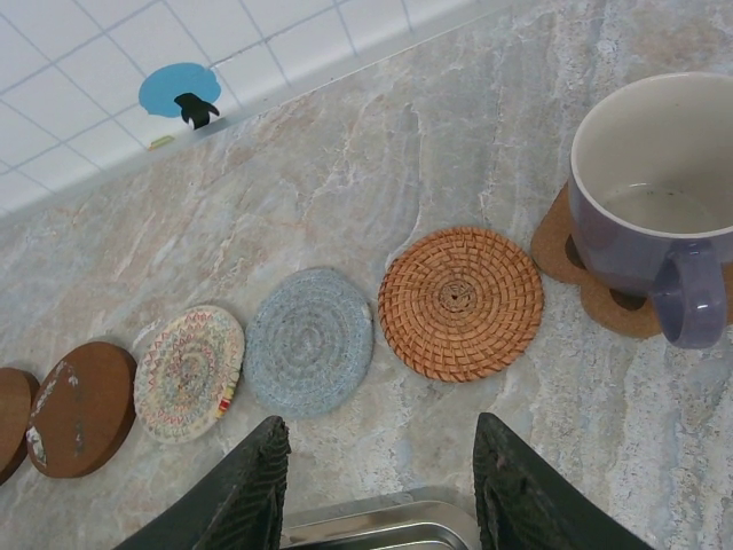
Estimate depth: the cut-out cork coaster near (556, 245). Approx. 0.284 metres.
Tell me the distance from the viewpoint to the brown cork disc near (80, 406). Approx. 0.364 metres.
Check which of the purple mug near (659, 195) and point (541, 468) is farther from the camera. The purple mug near (659, 195).
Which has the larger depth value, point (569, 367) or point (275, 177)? Point (275, 177).
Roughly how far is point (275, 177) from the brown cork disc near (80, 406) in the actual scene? Approx. 0.252 metres.
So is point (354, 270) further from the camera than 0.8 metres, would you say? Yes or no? No.
